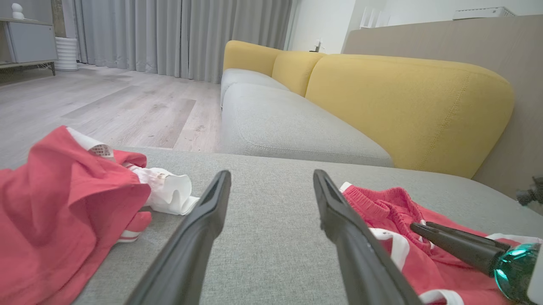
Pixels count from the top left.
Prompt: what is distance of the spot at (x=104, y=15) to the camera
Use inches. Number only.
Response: 103

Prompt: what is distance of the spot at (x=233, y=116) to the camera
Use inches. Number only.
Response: 31

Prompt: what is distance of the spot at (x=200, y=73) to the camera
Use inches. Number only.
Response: 128

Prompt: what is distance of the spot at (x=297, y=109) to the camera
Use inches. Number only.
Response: 35

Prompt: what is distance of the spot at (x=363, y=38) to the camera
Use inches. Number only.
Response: 59

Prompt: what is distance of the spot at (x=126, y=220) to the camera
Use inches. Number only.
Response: 7

